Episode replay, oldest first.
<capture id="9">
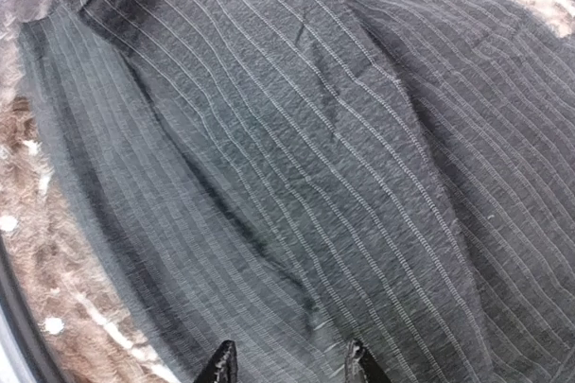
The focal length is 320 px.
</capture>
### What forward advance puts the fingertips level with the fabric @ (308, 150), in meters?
0.100 meters

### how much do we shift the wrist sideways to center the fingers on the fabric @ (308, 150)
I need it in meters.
0.009 meters to the right

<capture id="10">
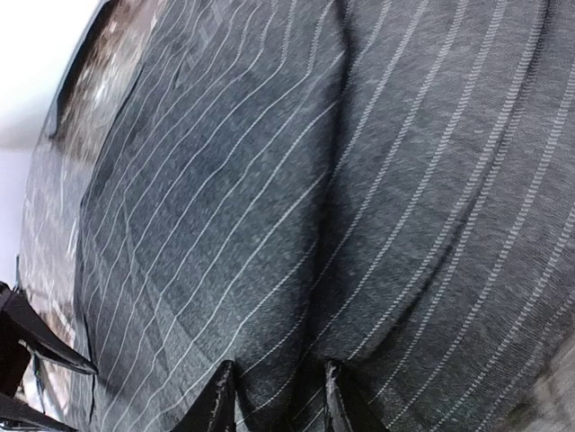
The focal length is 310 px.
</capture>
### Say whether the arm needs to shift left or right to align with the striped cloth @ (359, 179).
Right

